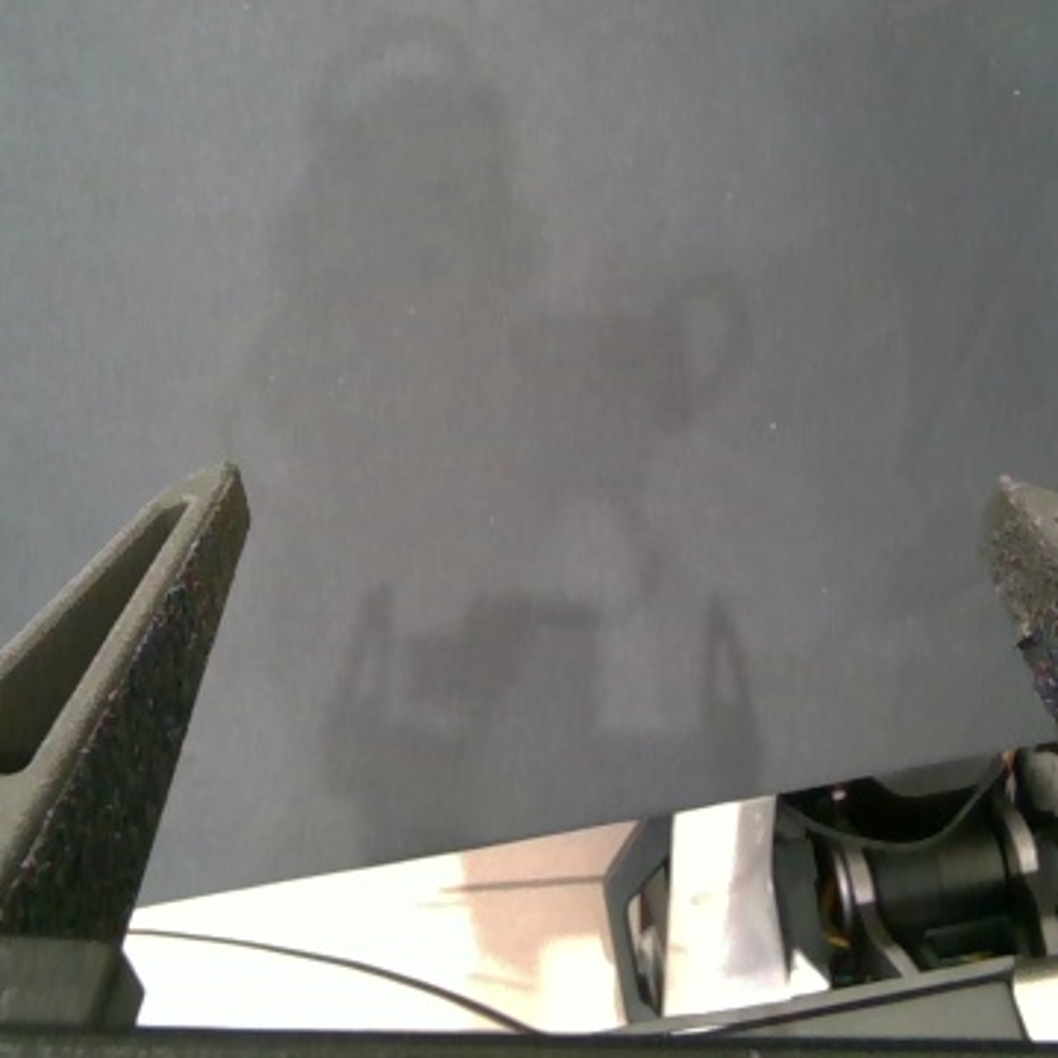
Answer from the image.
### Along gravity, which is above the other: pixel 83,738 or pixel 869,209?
Pixel 83,738 is higher.

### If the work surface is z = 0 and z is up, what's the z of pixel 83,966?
Its height is 24.0 cm.

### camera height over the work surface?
The camera is at 30.4 cm.

